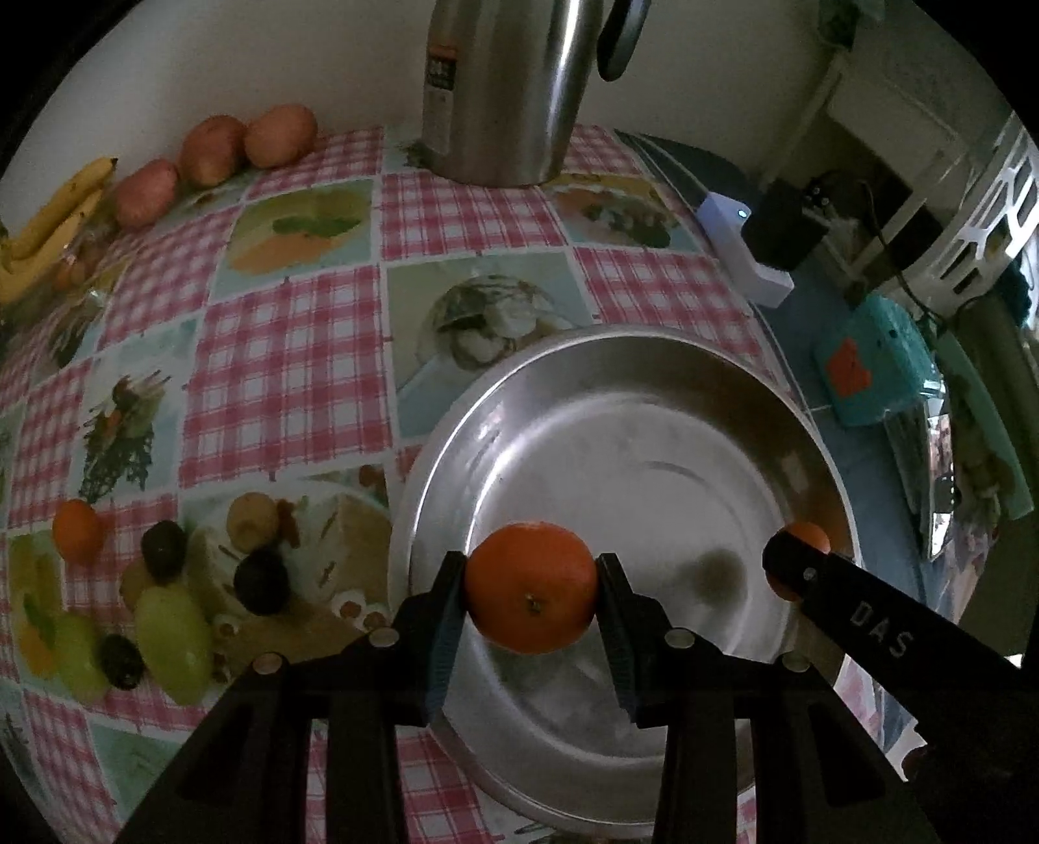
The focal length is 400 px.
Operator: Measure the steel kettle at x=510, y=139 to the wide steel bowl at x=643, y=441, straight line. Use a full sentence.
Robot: The direct distance between the steel kettle at x=510, y=139 and the wide steel bowl at x=643, y=441 works out to 243 millimeters.
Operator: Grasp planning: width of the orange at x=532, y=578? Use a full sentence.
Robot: Measured across, the orange at x=532, y=578 comes to 36 millimeters.
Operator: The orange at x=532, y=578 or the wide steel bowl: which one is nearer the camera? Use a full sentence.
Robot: Out of the orange at x=532, y=578 and the wide steel bowl, closest to the camera is the orange.
